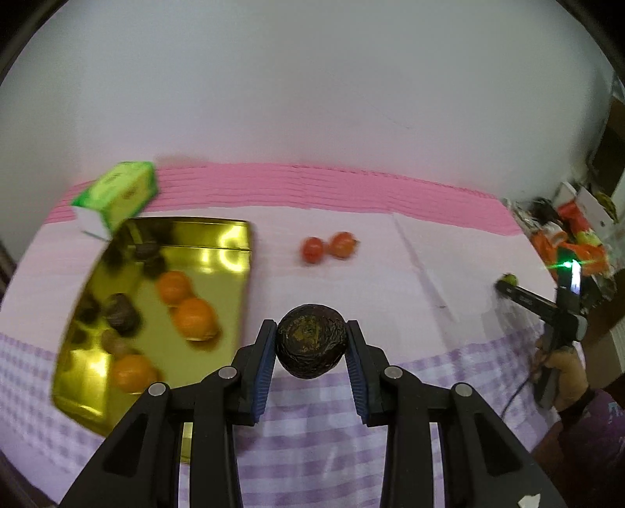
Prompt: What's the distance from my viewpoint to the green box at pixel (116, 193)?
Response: It's about 24.2 centimeters away.

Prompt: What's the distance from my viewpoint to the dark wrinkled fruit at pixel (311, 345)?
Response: It's about 10.4 centimeters away.

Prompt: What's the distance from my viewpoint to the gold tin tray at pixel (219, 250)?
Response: It's about 27.9 centimeters away.

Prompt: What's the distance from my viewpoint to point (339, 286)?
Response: It's about 27.3 centimeters away.

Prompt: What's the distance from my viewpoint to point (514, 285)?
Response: It's about 27.2 centimeters away.

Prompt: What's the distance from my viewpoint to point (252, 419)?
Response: It's about 6.3 centimeters away.

